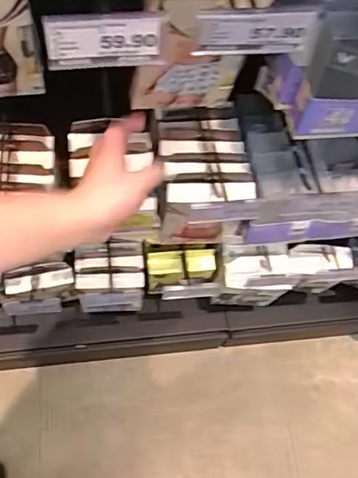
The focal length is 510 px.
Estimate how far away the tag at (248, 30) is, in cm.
44.5
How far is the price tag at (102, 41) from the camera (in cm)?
42.8
